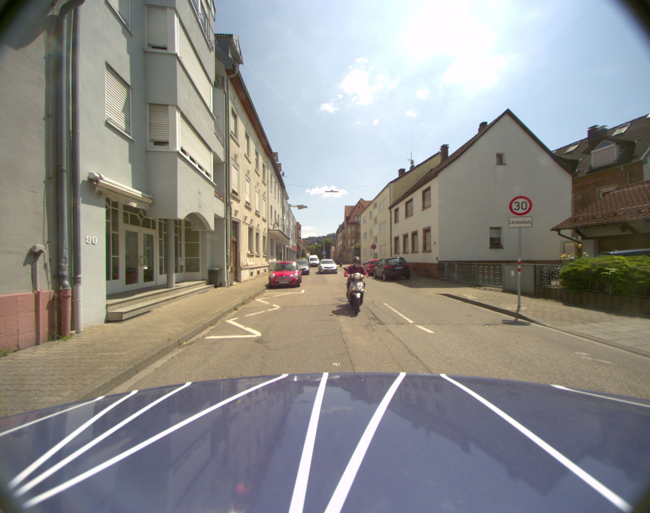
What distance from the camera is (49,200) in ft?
13.1

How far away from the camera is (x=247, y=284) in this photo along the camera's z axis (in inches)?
538

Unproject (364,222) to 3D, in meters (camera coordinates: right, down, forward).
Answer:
(6.82, -6.48, 40.64)

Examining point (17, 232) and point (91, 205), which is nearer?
point (17, 232)

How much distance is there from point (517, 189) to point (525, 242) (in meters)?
3.61

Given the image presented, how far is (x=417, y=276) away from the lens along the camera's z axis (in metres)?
17.3

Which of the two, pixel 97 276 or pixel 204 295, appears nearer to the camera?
pixel 97 276

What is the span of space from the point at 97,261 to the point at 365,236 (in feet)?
120

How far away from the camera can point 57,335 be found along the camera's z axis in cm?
395

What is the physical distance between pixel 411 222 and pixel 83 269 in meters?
19.3

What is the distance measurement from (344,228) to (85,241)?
68.5m

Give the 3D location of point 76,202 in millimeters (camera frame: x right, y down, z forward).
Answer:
(-4878, -1118, 4466)

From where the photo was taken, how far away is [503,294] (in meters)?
8.93

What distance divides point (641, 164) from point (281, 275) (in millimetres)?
26827

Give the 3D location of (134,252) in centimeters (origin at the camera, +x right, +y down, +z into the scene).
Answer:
(-634, -20, 752)

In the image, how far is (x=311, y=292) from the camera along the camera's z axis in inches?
441

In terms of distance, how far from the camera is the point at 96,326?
4845 mm

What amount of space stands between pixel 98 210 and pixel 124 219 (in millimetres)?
2635

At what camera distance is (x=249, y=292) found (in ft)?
34.9

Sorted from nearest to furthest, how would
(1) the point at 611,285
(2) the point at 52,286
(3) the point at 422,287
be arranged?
1. (2) the point at 52,286
2. (1) the point at 611,285
3. (3) the point at 422,287

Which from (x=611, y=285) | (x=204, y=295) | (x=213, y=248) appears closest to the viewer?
(x=611, y=285)

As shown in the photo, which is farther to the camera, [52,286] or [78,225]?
[78,225]

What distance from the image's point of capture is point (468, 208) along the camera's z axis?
49.4 ft
